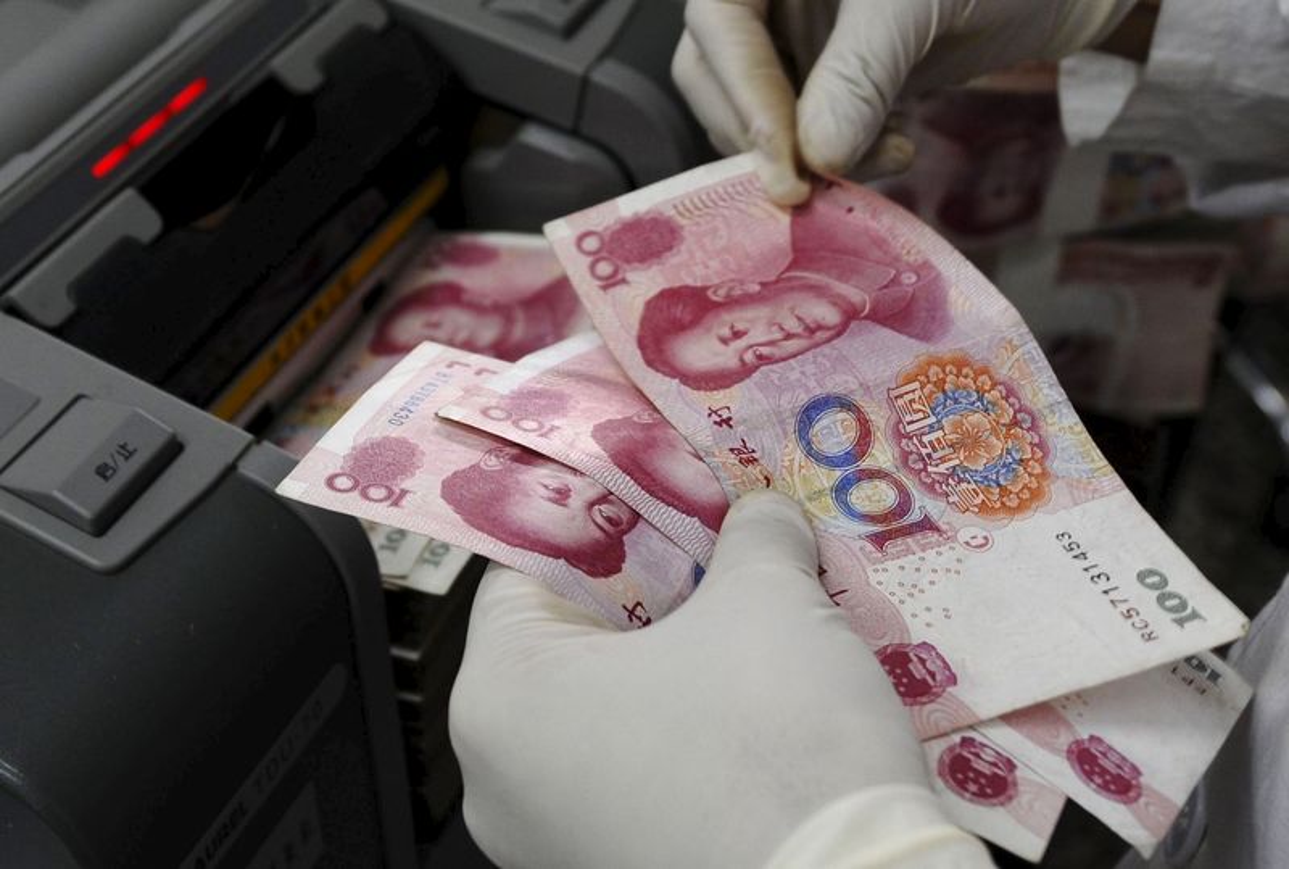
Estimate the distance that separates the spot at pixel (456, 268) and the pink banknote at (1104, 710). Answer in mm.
Roughly 218mm in a straight line.

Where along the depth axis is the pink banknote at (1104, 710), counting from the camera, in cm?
The camera is 37.6cm from the pink banknote at (1104, 710).

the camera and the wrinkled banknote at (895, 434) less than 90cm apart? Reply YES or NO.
YES

